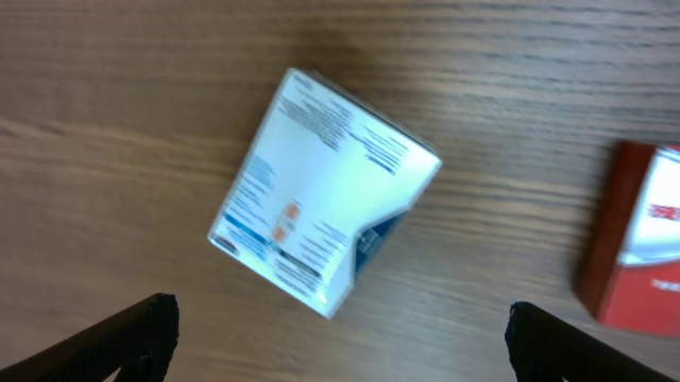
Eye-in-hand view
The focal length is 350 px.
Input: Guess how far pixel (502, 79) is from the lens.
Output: About 17.2 cm.
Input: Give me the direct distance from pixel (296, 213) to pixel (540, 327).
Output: About 12.2 cm.
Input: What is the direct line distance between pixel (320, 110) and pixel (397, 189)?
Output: About 5.2 cm.
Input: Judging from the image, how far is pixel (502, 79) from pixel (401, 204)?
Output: About 8.2 cm.
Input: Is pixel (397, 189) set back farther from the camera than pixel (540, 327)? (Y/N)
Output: Y.
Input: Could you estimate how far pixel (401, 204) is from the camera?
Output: About 16.5 cm.
